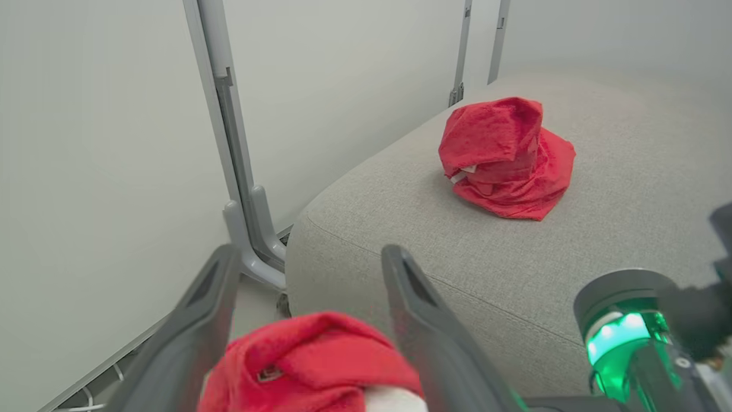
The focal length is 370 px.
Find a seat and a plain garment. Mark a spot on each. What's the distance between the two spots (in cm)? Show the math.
Seat: pixel (634, 218), depth ≈ 44.4 cm
Plain garment: pixel (504, 156), depth ≈ 42.3 cm
Gap across the image ≈ 18.7 cm
Depth gap = 44.4 - 42.3 = 2.1 cm
Distance = √(gap across the image² + depth gap²) = √(18.7² + 2.1²) = 18.8 cm
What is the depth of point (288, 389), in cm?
14.1
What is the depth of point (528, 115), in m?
0.427
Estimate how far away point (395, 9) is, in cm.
102.6
